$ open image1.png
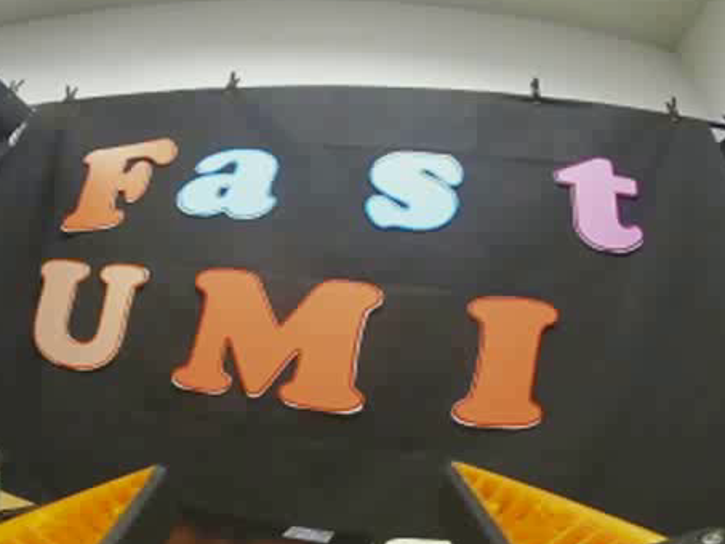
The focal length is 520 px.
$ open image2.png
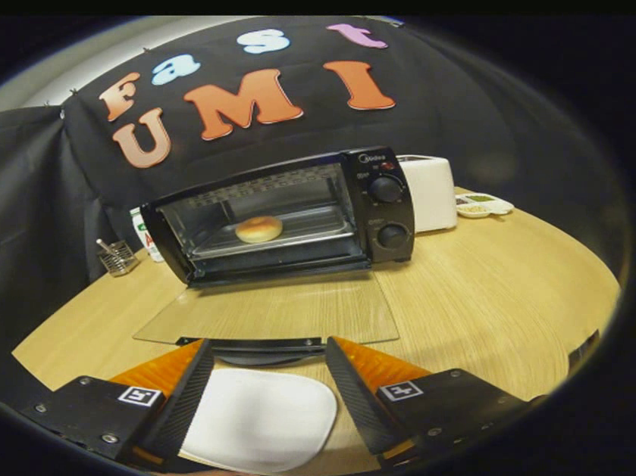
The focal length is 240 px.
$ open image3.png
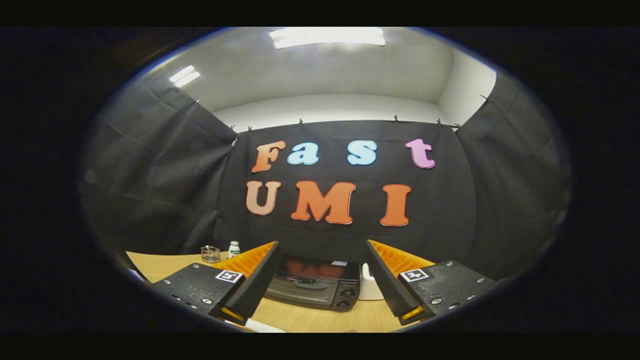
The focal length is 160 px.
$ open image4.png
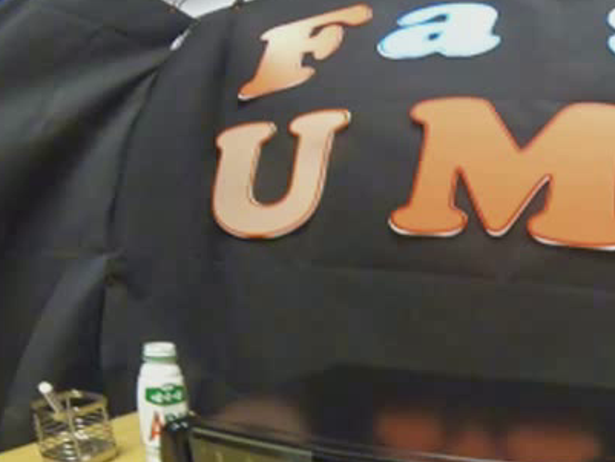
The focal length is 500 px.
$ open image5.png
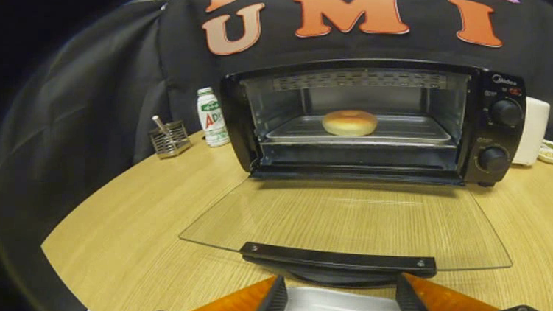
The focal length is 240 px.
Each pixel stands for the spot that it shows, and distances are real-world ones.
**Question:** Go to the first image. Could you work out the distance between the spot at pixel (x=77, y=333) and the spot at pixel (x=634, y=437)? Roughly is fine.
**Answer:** 42 in.

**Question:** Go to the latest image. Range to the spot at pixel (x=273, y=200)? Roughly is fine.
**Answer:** 12 in.

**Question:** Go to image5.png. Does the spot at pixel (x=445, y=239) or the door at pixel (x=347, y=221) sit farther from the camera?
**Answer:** The door at pixel (x=347, y=221).

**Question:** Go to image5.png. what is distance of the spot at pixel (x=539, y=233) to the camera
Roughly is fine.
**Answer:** 5 in.

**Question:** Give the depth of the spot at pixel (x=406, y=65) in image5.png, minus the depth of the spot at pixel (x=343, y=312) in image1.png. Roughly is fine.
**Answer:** -26 in.

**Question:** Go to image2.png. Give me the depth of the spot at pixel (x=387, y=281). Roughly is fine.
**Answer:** 11 in.

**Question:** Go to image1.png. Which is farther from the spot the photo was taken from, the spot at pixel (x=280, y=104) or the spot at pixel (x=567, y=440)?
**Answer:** The spot at pixel (x=280, y=104).

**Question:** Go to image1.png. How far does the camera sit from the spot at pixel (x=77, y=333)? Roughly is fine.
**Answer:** 35 in.

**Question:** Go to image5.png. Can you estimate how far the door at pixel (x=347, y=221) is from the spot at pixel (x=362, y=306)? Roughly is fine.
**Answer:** 4 in.

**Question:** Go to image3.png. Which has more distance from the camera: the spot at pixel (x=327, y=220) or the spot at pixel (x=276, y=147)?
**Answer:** The spot at pixel (x=276, y=147).

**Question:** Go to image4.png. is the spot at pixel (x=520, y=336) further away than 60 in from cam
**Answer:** No.

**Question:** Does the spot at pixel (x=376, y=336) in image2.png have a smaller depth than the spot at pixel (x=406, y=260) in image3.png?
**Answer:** No.

